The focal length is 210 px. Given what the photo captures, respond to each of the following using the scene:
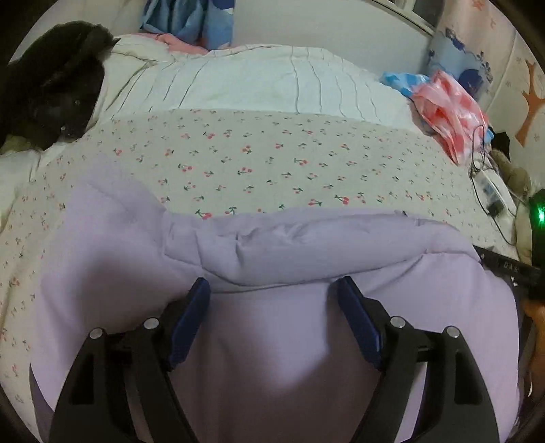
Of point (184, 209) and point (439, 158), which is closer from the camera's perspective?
point (184, 209)

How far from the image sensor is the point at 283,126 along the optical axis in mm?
306

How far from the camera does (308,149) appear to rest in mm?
277

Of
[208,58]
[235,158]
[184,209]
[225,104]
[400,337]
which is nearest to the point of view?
[400,337]

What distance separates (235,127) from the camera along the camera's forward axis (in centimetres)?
28.7

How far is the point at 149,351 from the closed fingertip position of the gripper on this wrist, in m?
0.09

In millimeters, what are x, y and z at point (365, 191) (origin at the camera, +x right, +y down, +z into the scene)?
(116, -47, 244)

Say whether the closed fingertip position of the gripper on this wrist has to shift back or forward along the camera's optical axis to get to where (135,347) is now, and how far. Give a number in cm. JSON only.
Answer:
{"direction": "back", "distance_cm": 7.1}

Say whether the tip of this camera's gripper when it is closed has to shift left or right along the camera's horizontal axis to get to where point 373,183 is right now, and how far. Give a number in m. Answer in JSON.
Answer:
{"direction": "right", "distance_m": 0.135}

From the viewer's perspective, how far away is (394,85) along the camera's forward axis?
0.49 m

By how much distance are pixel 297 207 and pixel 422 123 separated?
52.7 cm

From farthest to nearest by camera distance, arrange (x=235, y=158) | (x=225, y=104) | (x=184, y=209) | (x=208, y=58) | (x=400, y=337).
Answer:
(x=208, y=58), (x=225, y=104), (x=235, y=158), (x=184, y=209), (x=400, y=337)

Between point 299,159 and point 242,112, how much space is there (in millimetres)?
148

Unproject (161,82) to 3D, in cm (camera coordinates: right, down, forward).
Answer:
(-24.5, -32.1, 32.9)

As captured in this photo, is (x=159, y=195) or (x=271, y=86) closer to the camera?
(x=159, y=195)

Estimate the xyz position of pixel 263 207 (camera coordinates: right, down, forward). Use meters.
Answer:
(-0.010, -0.022, 0.212)

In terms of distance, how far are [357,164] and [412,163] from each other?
14.2 cm

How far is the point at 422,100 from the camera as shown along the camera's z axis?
39.7 cm

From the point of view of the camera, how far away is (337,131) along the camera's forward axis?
32.1 centimetres

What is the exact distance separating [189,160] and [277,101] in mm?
222

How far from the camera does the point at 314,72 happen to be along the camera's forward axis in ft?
1.38

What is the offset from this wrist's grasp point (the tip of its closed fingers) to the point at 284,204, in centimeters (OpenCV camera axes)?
(1.1, -6.0, 8.6)

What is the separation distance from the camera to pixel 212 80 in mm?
350

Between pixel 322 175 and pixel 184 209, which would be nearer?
pixel 184 209

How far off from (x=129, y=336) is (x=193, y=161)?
0.22 m

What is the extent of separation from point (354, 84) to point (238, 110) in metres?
0.34

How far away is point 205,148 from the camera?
0.833 ft
